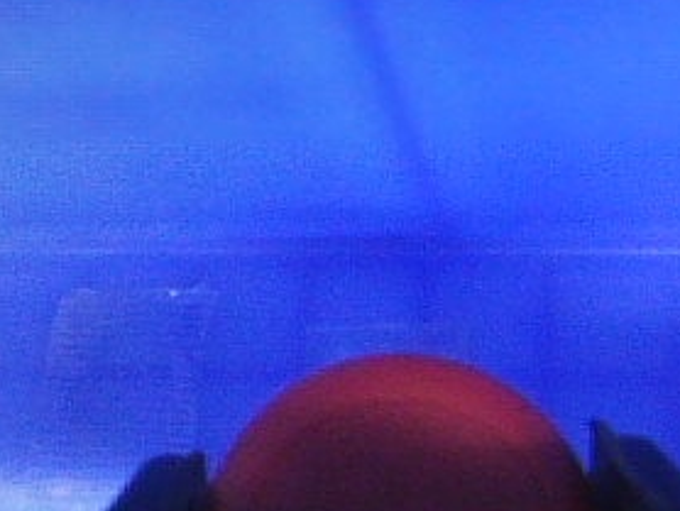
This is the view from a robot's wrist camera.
The surface at (3,196) — depth? Give it in cm. Roughly is fine. Answer in a sentence.
The camera sees the surface at (3,196) at a depth of 18 cm.
The surface at (15,485) to the surface at (353,260), how far? Give it in cm. Roughly is fine. Answer in a sentence.
The surface at (15,485) and the surface at (353,260) are 7 cm apart.
So how far away from us is the surface at (629,331) in this picture? Give it in cm. Roughly is fine. Answer in a sentence.
The depth of the surface at (629,331) is 19 cm.
What's the depth of the surface at (15,485) in this frame? Give it in cm. Roughly is fine. Answer in a sentence.
Measured from the camera, the surface at (15,485) is 20 cm away.
